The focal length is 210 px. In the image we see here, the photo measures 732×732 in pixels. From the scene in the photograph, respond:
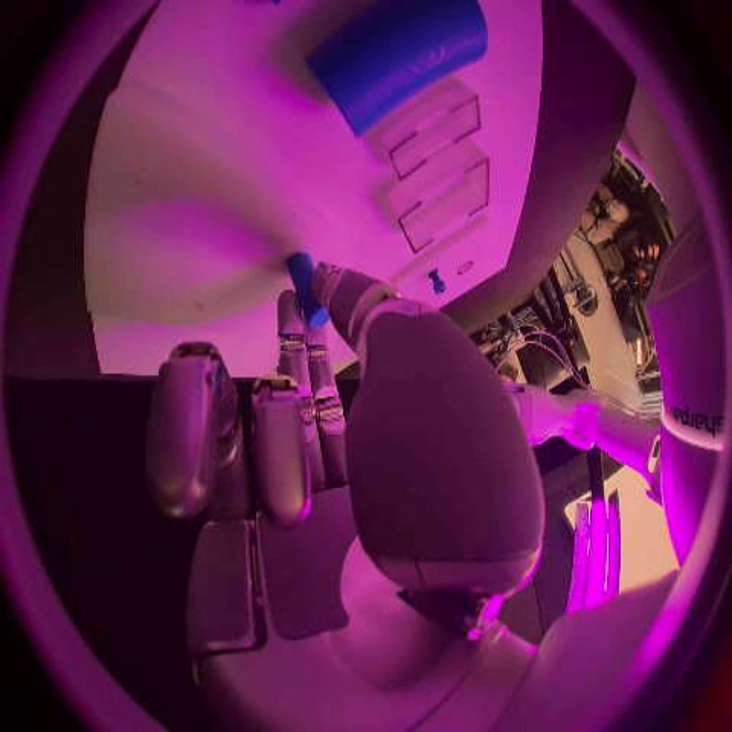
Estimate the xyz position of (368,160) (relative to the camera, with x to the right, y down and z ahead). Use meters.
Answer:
(0.004, -0.091, 0.093)

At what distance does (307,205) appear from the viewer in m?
0.105

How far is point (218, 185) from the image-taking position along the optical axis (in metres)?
0.071

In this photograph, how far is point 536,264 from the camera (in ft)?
1.033

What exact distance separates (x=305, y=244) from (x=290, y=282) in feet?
0.111

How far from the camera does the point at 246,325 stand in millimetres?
175

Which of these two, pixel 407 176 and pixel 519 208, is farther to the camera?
pixel 519 208

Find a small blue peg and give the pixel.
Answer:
(304, 284)

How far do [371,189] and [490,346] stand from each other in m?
1.640

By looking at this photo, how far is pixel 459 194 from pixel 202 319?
0.208m

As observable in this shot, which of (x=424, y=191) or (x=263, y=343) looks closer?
(x=424, y=191)

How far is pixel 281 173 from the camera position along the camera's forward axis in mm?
83

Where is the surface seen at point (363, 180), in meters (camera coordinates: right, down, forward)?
(0.002, -0.088, 0.104)

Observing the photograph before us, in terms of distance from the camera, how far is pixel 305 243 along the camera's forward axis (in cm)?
12.9

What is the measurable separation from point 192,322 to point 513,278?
1.655 feet

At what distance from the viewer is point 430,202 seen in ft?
0.362

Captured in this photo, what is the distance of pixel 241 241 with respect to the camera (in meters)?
0.105

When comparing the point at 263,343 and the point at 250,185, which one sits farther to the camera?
the point at 263,343
